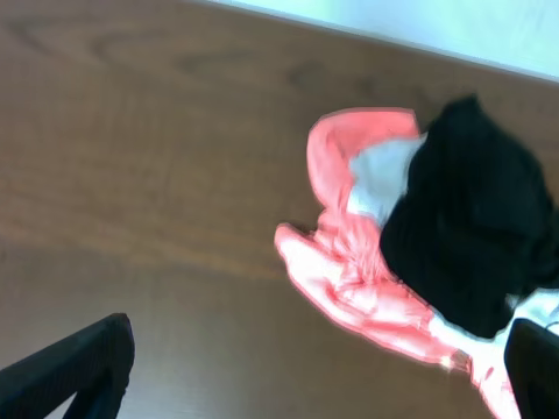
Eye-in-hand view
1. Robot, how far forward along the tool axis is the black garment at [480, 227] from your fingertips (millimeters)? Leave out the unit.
254
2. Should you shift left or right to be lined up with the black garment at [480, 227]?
right
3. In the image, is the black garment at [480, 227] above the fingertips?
yes
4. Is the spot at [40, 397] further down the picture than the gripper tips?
yes
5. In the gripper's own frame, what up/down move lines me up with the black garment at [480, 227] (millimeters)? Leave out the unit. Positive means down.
98
